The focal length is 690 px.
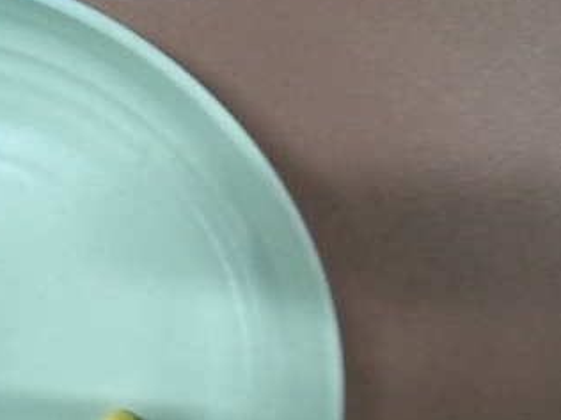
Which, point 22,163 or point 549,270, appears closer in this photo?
point 22,163

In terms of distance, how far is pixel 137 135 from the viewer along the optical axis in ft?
0.536

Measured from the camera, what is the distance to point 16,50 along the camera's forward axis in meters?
0.155

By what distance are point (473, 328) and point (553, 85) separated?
6.5cm

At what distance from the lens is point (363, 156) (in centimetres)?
17.9

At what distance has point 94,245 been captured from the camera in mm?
169

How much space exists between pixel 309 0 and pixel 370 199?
1.99 inches

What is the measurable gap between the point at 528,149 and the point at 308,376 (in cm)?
8.1

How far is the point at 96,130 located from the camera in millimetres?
164

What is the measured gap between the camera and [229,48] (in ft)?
0.561

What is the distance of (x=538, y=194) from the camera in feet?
0.613

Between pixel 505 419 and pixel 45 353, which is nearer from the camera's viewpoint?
pixel 45 353

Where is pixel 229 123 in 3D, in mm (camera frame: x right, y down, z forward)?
(-11, -18, 146)

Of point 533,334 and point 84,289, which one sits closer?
point 84,289

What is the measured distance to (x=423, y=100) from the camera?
17.9 cm

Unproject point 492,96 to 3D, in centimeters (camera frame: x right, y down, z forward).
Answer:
(5.2, -2.8, 18.1)

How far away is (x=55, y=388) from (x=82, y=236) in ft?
0.137

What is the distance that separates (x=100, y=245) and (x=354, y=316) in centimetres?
6.9

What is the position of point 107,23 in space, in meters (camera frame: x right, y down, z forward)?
(-0.035, -0.037, 0.141)

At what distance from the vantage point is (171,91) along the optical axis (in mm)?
148

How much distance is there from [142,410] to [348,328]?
0.059 metres
